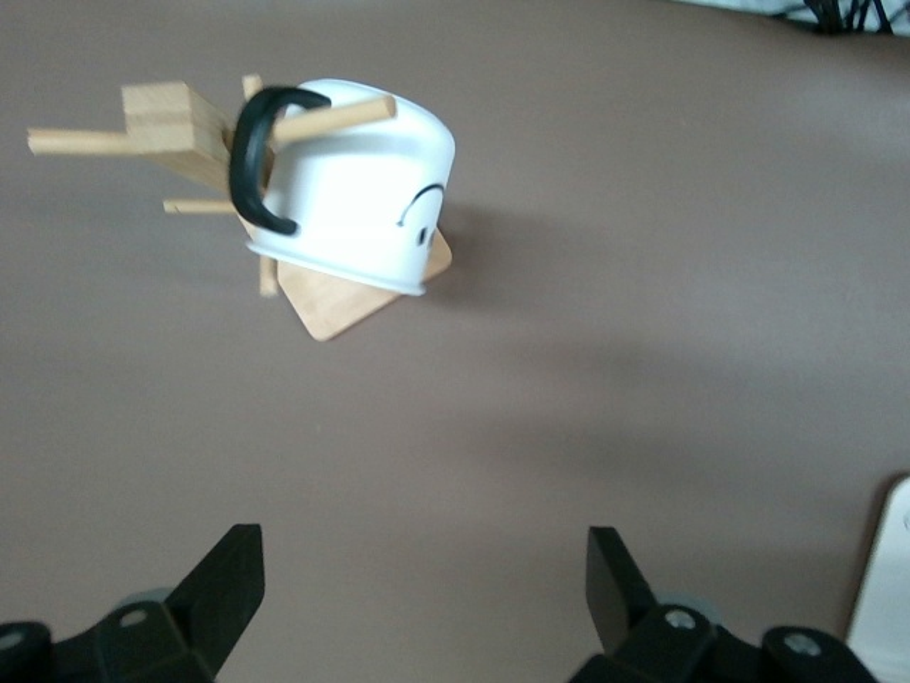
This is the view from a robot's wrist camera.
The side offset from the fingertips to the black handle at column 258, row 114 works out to 7 centimetres to the left.
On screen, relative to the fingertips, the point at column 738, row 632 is lower.
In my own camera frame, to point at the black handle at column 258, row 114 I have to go up.
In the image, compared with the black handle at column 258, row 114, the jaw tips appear lower.
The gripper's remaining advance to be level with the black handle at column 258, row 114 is 7 centimetres.
